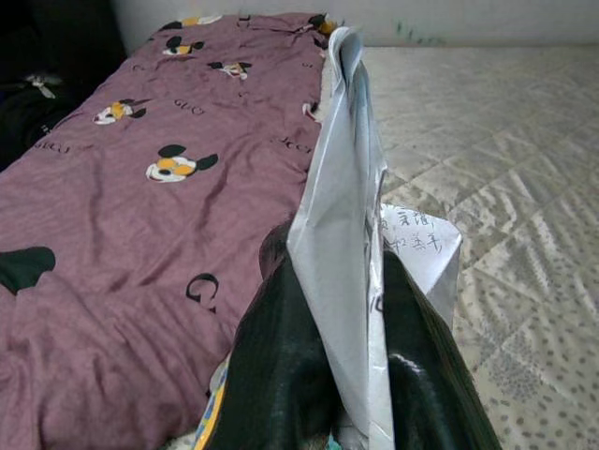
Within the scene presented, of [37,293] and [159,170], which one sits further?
[159,170]

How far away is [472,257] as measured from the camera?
536 mm

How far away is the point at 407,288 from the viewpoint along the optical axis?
0.064 meters

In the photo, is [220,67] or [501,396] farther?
[220,67]

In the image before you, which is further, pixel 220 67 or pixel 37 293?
pixel 220 67

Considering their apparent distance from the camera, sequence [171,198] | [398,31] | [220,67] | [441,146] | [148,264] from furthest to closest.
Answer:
1. [398,31]
2. [220,67]
3. [441,146]
4. [171,198]
5. [148,264]

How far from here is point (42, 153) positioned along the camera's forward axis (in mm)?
781

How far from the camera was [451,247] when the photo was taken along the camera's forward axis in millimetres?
115

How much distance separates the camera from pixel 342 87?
68 millimetres

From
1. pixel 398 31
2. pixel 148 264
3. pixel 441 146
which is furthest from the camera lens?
pixel 398 31

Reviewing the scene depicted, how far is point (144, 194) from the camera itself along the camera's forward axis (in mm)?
645

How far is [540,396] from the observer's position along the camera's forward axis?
38.9 centimetres

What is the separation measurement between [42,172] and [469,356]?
77.4cm

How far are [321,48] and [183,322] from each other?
3.377 ft

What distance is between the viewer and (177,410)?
36.1 centimetres

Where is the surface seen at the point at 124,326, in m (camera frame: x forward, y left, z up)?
(0.380, 0.175, -0.105)

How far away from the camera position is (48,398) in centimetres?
31.7

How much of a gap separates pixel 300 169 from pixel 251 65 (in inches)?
20.30

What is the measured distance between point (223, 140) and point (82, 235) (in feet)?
1.054

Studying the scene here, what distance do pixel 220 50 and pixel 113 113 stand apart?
39.5cm

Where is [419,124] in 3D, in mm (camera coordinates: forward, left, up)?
(834, -264, 214)

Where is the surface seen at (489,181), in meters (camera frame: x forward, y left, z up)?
(0.670, -0.337, 0.071)

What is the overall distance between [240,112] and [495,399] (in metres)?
0.714
